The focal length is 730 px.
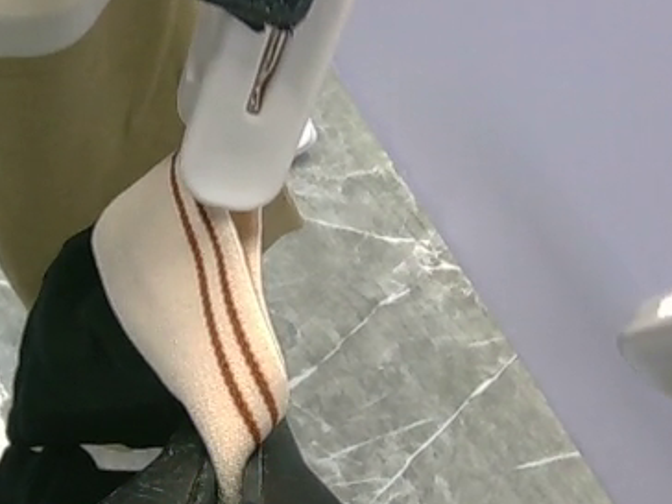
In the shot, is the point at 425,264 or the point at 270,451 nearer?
the point at 270,451

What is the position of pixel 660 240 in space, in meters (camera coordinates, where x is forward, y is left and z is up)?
(0.509, -0.216, 0.006)

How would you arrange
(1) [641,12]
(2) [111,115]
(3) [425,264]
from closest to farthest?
(2) [111,115], (1) [641,12], (3) [425,264]

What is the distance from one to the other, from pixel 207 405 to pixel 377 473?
1.389 feet

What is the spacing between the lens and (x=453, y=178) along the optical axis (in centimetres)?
61.6

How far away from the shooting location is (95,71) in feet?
0.546

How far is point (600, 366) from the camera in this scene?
1.853ft

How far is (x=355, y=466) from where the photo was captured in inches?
20.09

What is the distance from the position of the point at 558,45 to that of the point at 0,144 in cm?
43.2

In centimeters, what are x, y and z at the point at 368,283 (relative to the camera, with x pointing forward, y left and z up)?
(58.1, -2.5, -2.6)

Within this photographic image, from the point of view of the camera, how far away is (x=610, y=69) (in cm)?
50.1

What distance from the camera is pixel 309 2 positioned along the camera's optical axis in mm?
89

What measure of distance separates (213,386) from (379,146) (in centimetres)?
54.4

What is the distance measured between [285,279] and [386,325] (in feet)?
0.290

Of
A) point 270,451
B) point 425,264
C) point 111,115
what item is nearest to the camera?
point 270,451

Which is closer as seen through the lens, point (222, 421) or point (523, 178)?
point (222, 421)

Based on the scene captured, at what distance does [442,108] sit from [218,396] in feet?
1.687

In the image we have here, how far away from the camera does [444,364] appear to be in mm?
578

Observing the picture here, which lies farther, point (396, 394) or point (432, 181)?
point (432, 181)

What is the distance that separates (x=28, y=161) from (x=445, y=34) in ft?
1.499

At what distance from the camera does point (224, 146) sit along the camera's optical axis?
11.2 centimetres

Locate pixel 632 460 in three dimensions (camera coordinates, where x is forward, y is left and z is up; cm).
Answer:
(57.0, -22.9, -16.2)

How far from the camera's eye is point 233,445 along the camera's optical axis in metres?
0.108
